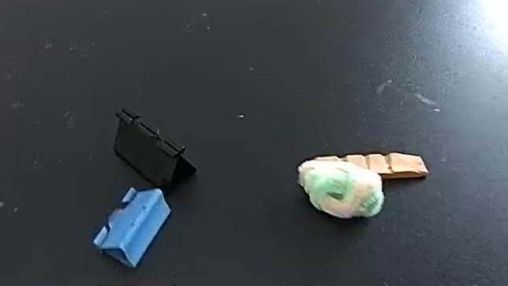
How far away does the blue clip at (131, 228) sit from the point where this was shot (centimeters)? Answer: It's 18.9 cm away.
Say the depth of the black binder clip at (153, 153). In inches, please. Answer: The camera is 8.3 in from the black binder clip at (153, 153).
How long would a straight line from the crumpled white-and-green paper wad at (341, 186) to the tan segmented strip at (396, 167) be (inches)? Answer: roughly 1.5 in
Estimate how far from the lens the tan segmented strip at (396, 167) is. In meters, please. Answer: Around 0.224 m.
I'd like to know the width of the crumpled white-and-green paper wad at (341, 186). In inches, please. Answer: Probably around 1.3 in.
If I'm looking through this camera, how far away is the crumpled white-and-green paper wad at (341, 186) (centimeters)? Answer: 20.2 cm from the camera.
